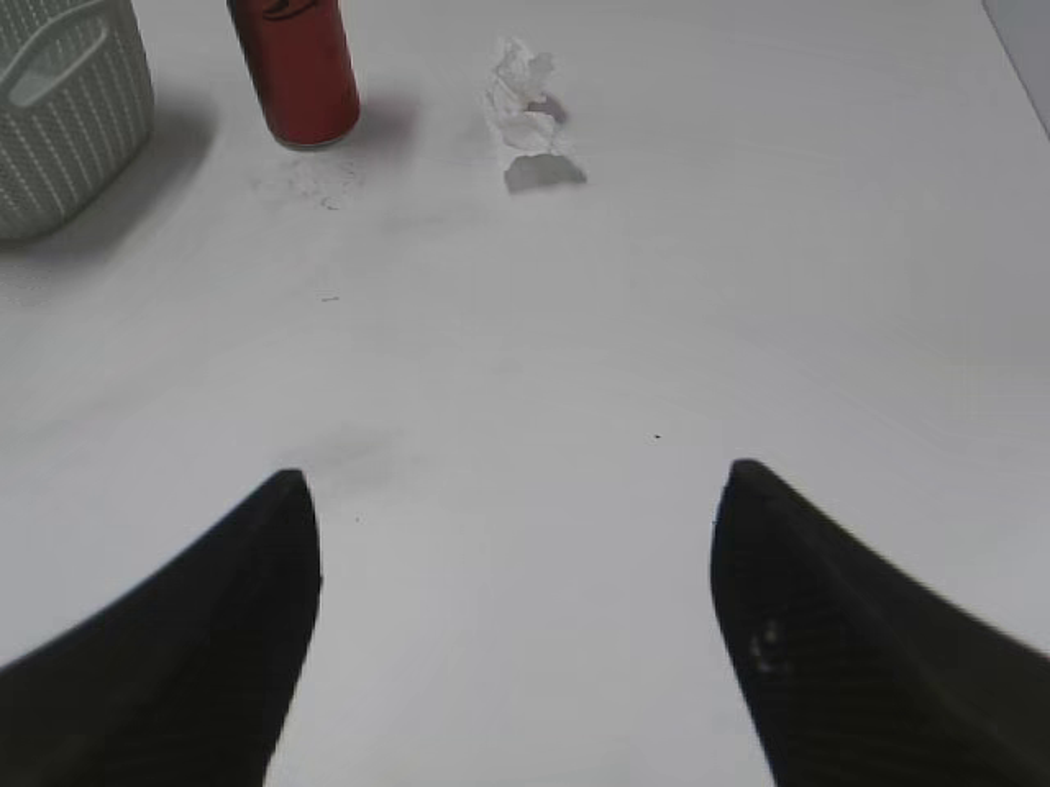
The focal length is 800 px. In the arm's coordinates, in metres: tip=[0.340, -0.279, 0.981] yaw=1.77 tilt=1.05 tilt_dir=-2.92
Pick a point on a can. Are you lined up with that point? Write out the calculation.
Can: at (296, 66)
Where the gripper would land if lowered straight down: (543, 756)
Error right in the picture ≈ -0.111 m
Error up in the picture ≈ 0.305 m
Picture right, in the arm's axes = (cos(yaw), sin(yaw)) = (cos(1.77), sin(1.77)) = (-0.198, 0.980)
Picture up, in the arm's axes = (-sin(yaw), cos(yaw)) = (-0.980, -0.198)
Move = error right × picture right + error up × picture up = -0.111 × (-0.198, 0.980) + 0.305 × (-0.980, -0.198) = (-0.277, -0.169) m
Goal = tip + move = (0.340, -0.279) + (-0.277, -0.169) = (0.063, -0.448) m
Length of the move = √((-0.277)² + (-0.169)²) = 0.324 m
Lined up (within 0.02 m)? 0.324 ≥ 0.02, so no
